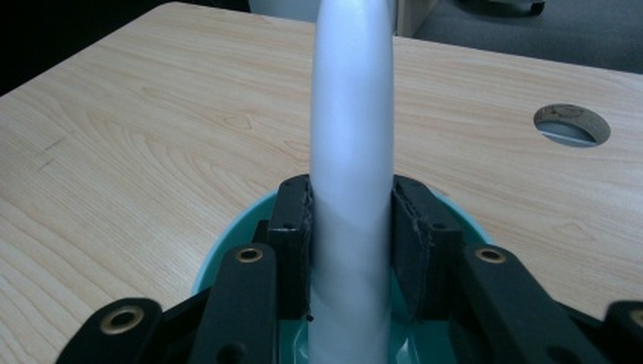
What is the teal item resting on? The teal item is resting on the wood-grain table.
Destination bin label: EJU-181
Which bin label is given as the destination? The destination bin label is EJU-181.
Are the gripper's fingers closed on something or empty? Closed on something
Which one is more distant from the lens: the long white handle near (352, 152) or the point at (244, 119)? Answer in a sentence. When the long white handle near (352, 152) and the point at (244, 119) are compared by camera distance, the farther is the point at (244, 119).
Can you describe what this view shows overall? A black gripper is seen close up with a smooth, long white object between its fingers. Below it is a teal, rounded container on a table with a light wood-grain top. The table has a round hole in it, and a dark grey floor can be seen beyond its edge.
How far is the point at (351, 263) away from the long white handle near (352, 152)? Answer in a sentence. The direct distance between the point at (351, 263) and the long white handle near (352, 152) works out to 30 millimetres.
